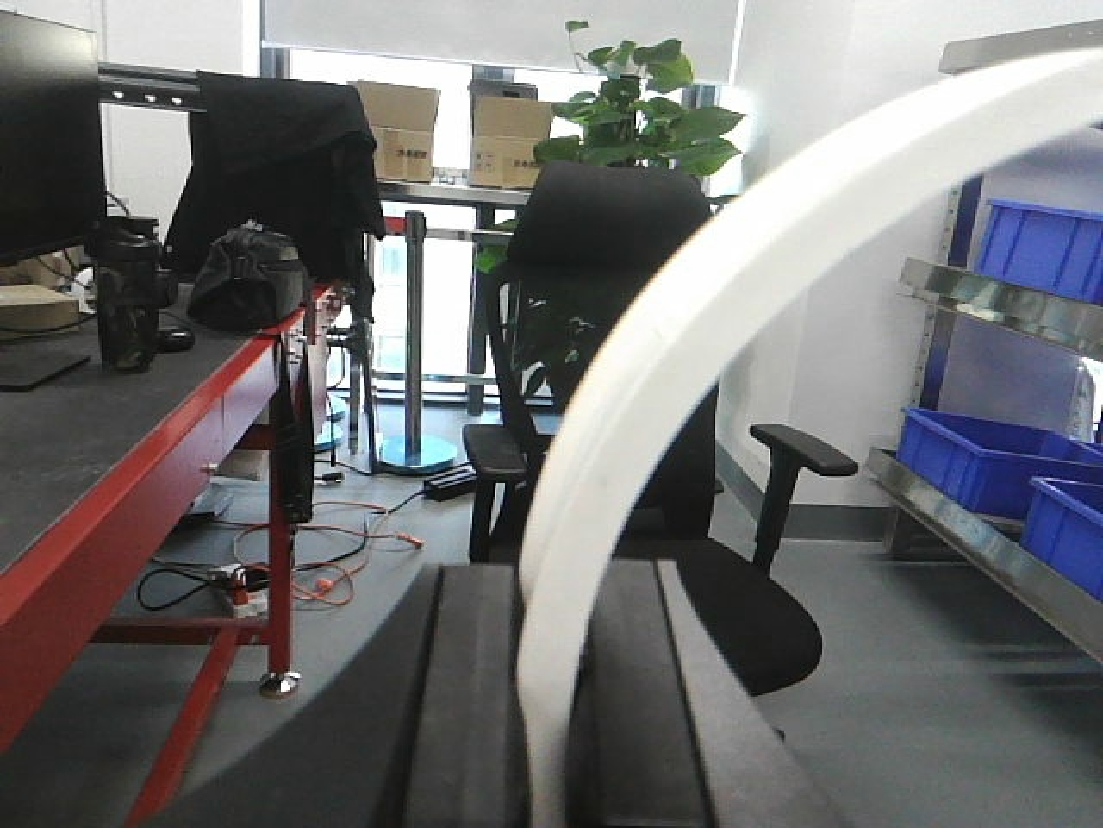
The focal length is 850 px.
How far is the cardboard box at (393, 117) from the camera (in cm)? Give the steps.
Physical size ≈ 28.4 cm
Edge pixels: (388, 179), (397, 84)
Size in the image = √((397 − 388)² + (179 − 84)²) = 95 px
Depth = focal length × physical size ÷ size in the image = 850 × 28.4 ÷ 95 = 254.1 cm
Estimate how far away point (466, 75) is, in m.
3.150
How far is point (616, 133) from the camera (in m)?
2.698
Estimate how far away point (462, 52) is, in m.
2.987
